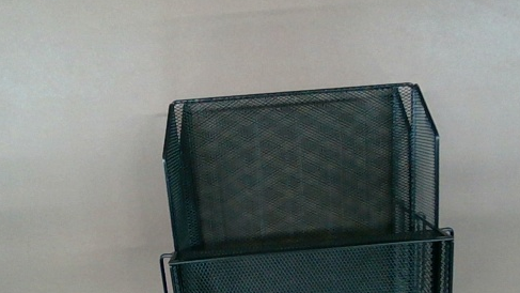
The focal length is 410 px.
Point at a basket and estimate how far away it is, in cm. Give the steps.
Position in the image: (312, 247)
Edges: (170, 277), (451, 256)
Size in the image = √((451 - 170)² + (277 - 256)²) = 282 px
Actual size ≈ 24.8 cm
Depth = focal length · actual size / size in the image = 410 · 24.8 / 282 = 36.1 cm
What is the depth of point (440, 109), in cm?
47.7
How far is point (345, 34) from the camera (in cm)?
45.8
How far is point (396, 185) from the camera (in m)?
0.49
